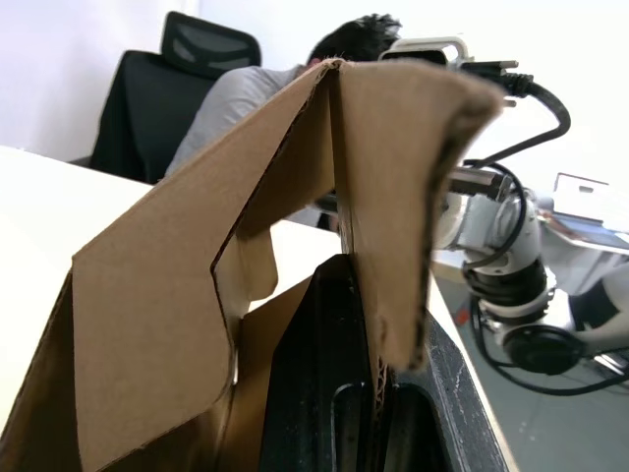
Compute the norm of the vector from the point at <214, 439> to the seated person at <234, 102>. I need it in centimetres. 82.7
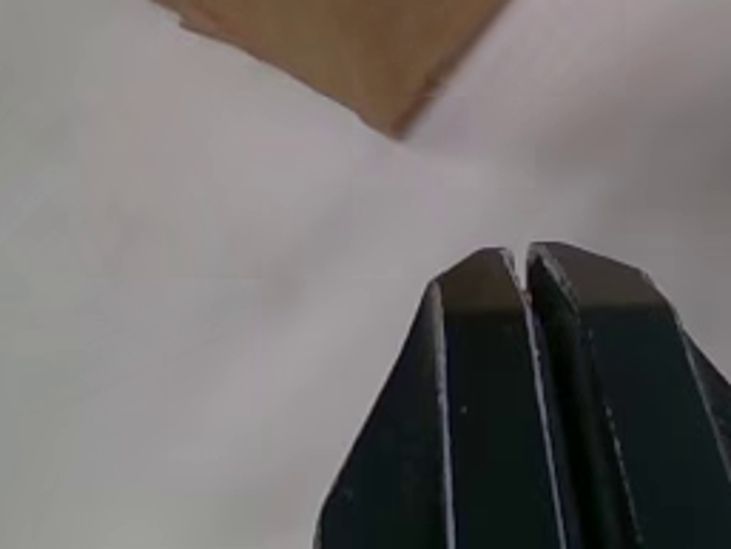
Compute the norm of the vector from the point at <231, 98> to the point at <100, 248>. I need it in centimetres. 3.0
